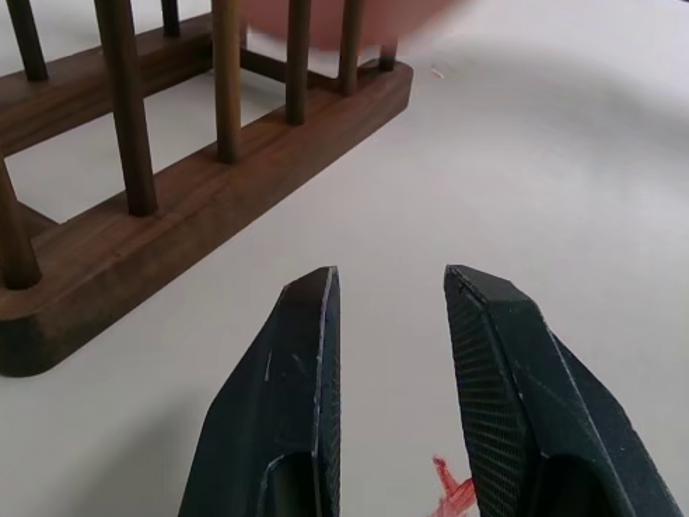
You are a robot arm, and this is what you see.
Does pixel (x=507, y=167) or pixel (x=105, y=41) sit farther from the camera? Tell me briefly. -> Pixel (x=507, y=167).
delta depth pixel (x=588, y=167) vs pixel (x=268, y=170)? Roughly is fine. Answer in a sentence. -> Pixel (x=588, y=167) sits 5 cm further back.
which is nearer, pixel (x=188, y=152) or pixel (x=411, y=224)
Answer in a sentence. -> Pixel (x=411, y=224) is closer to the camera.
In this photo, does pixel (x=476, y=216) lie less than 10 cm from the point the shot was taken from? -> No
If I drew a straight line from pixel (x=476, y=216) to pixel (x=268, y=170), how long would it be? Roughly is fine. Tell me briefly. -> Somewhere around 8 cm.
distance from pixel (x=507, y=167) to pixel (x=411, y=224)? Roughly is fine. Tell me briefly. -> Straight line: 7 cm.
